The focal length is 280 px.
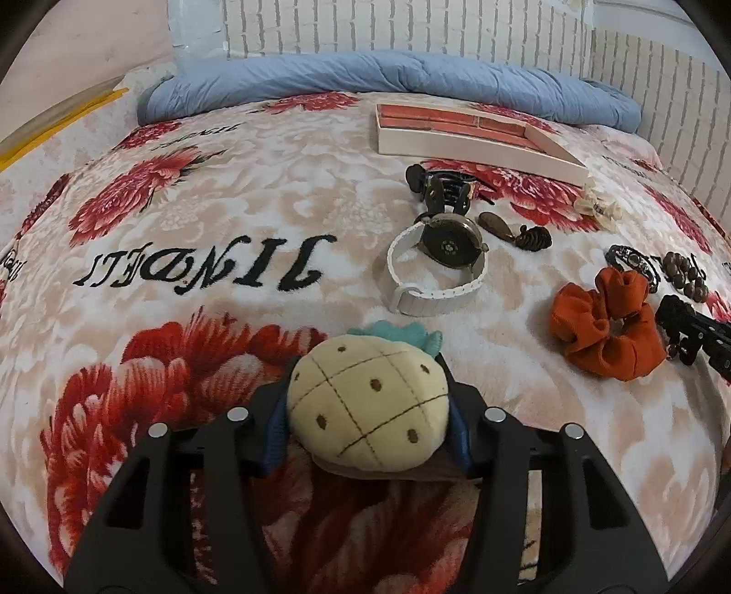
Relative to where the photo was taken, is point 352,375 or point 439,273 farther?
point 439,273

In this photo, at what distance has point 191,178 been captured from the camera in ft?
0.960

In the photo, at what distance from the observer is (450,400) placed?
8.7 cm

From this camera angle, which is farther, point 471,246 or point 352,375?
point 471,246

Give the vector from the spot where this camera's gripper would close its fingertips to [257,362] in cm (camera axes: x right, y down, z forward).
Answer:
(-5.4, 0.1, 0.2)

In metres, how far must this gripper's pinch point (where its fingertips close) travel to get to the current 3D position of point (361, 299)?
0.048

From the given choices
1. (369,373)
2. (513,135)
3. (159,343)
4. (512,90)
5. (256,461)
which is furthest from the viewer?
(512,90)

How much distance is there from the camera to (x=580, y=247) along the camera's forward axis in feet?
0.708

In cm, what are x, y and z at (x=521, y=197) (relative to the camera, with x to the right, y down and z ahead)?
(17.8, -10.7, 27.5)

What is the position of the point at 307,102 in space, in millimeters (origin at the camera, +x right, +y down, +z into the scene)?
(-145, -470, 579)

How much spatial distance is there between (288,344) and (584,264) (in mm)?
250

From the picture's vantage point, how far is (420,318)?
161 millimetres

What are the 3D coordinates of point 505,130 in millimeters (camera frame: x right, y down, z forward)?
(295, -338, 474)

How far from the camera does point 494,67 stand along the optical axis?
69.6 centimetres

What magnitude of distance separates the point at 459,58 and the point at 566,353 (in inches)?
42.74

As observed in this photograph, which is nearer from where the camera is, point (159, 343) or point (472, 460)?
point (472, 460)

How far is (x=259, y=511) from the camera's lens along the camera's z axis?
8.0 centimetres

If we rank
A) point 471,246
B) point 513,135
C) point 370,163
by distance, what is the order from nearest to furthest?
point 471,246
point 370,163
point 513,135

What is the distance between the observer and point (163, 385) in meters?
0.116

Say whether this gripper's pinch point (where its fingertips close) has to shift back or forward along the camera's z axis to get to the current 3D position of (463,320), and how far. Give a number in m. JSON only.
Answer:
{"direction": "forward", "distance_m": 0.028}

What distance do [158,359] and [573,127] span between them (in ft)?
4.200

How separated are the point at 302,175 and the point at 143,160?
44.9 centimetres

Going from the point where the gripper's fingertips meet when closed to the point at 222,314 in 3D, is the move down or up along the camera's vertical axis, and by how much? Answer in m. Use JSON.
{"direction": "up", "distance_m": 0.021}

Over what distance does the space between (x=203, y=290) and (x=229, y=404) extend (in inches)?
3.51

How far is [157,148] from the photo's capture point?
460 millimetres

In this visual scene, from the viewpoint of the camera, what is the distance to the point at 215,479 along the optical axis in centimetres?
5.0
